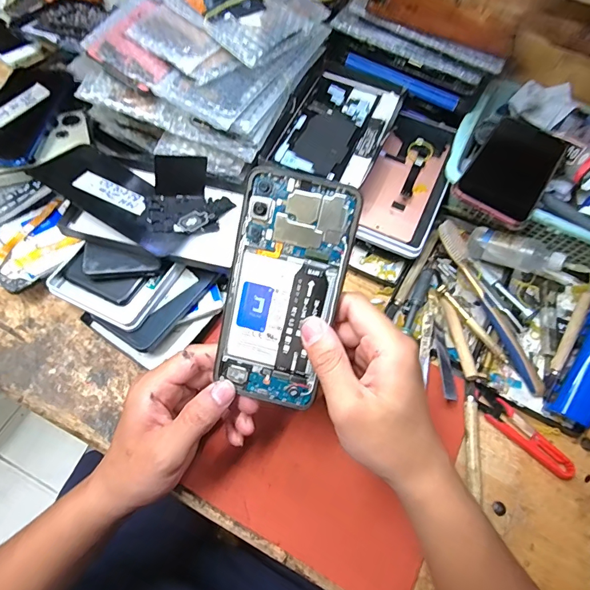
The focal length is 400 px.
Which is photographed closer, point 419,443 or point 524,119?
point 419,443

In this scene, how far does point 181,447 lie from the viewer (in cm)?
27.1

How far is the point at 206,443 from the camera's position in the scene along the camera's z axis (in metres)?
0.348

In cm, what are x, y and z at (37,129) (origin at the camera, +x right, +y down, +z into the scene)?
(-29.1, -18.7, 45.6)

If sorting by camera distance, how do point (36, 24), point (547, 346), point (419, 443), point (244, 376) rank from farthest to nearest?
point (36, 24) > point (547, 346) > point (244, 376) > point (419, 443)

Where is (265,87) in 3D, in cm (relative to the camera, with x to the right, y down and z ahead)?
(-2.8, -19.9, 38.6)

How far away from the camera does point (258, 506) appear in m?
0.332

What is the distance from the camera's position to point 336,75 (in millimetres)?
481

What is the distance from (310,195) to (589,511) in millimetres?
358

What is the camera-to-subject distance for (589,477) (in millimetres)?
356

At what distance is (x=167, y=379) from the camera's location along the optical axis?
0.949 feet

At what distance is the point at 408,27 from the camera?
0.415 m

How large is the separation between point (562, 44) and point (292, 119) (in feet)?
0.980

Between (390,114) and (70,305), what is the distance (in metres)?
0.398

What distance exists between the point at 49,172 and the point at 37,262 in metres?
0.091

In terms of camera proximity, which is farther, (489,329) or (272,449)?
(489,329)

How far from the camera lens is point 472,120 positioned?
45.0cm

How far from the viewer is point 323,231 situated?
0.870 ft

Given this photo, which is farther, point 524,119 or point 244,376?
point 524,119

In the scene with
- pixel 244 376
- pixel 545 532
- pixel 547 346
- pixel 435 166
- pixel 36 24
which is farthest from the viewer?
pixel 36 24

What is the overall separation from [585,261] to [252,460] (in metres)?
0.391

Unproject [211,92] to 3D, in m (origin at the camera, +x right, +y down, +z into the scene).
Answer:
(-0.076, -0.185, 0.369)

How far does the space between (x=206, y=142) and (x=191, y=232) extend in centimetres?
8.7
